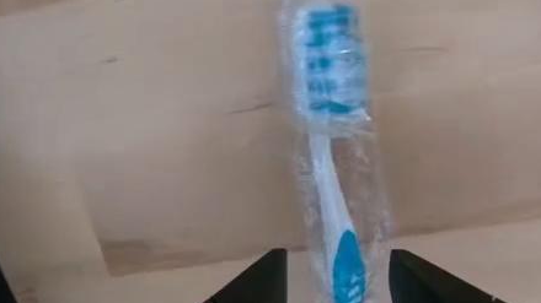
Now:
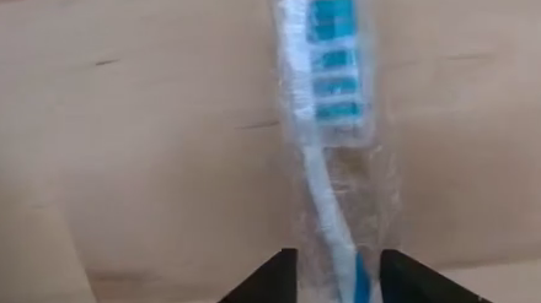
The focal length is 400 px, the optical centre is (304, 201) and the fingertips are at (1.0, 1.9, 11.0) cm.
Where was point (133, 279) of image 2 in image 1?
[142, 246]
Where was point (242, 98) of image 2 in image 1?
[237, 88]
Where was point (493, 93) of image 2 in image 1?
[446, 79]
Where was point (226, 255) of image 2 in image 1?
[226, 225]
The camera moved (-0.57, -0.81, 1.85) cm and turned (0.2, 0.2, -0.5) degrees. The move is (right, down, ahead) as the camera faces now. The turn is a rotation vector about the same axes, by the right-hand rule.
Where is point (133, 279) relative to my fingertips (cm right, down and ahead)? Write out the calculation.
Match in image 1: (142, 246)
Lens distortion: small
Corrected for the turn = (142, 246) rotated by (-0.2, -0.2, 0.5) degrees = (140, 246)
Parallax in y = 246 - 279 = -33 px
Pixels from centre = 246 - 201 = 45 px
Depth = (focal length * move down - pixels from centre * move ahead) / parallax = (400 * (-0.81) - 45 * 1.85) / (-33) = (-324 - 83.25) / (-33) = -407.25 / (-33) = 12.3 cm
Right of the camera = (x - centre x) * depth / focal length = (133 - 304) * 12.3 / 400 = -5.3 cm
Down from the camera = (y - centre y) * depth / focal length = (279 - 201) * 12.3 / 400 = 2.4 cm
From the fingertips = (right, down, depth) - fingertips = (-5.3, 2.4, 12.3) - (1.0, 1.9, 11.0) = (-6.3, 0.5, 1.3) cm
Between the fingers? no
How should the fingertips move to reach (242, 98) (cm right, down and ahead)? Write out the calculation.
Match in image 1: (237, 88)
Lens distortion: small, but the point shifts too little to triangulate reliably
Estimated depth ~ 10.4 cm
Right of the camera = (x - centre x) * depth / focal length = (242 - 304) * 10.4 / 400 = -1.6 cm
Down from the camera = (y - centre y) * depth / focal length = (98 - 201) * 10.4 / 400 = -2.7 cm
From the fingertips = (right, down, depth) - fingertips = (-1.6, -2.7, 10.4) - (1.0, 1.9, 11.0) = (-2.6, -4.6, -0.6) cm
Between the fingers? no
